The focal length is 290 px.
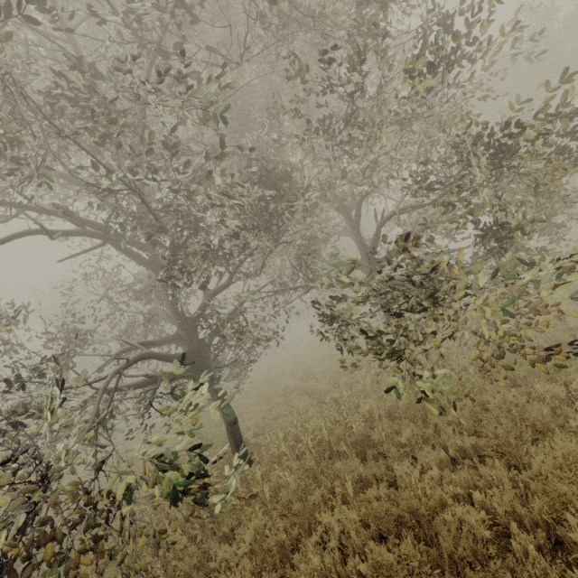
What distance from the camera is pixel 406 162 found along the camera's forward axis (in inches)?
191

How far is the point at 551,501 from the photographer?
10.0 feet

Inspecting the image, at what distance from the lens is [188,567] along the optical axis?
461 centimetres

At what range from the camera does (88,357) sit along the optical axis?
100 ft

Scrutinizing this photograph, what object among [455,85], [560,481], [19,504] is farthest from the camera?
[455,85]

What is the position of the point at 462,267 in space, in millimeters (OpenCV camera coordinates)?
(2000, -244, 3324)

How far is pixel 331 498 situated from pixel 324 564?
2.57 feet

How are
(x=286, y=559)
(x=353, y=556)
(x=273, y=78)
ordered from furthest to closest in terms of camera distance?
(x=273, y=78), (x=286, y=559), (x=353, y=556)

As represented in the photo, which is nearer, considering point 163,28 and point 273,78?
point 163,28

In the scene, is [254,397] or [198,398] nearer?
[198,398]

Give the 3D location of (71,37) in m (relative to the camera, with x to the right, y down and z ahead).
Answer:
(-4.84, -5.61, 6.44)

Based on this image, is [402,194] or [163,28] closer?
[163,28]

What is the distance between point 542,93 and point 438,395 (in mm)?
19720

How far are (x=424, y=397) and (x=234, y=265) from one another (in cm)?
479

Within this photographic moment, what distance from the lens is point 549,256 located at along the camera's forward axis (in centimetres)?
403

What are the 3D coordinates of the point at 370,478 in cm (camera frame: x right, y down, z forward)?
(141, 325, 497)

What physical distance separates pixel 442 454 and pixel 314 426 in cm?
359

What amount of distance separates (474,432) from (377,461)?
1943 mm

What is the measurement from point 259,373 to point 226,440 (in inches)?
502

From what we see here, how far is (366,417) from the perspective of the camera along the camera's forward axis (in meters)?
6.95

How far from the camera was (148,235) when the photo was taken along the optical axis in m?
6.21

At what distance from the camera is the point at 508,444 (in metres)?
4.38
